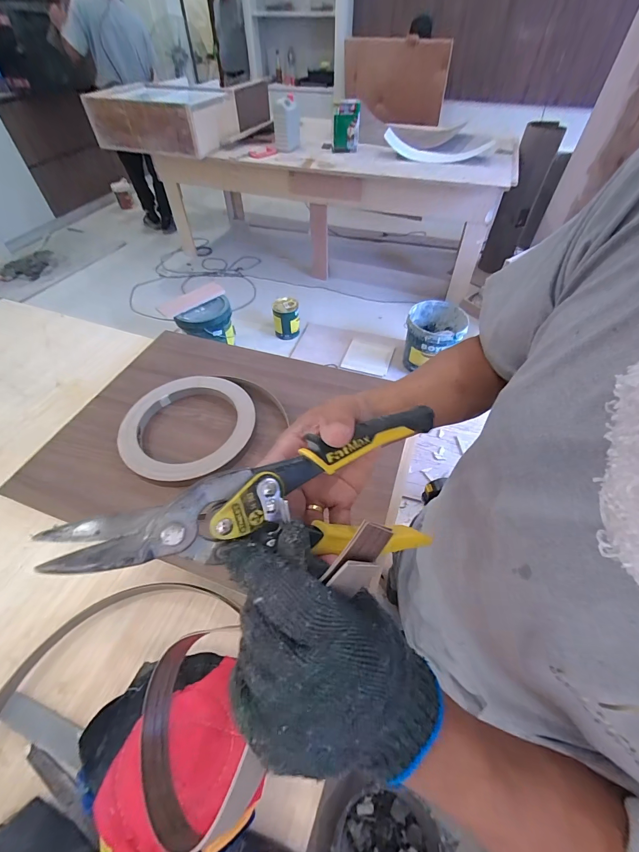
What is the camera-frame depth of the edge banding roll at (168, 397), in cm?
62.4
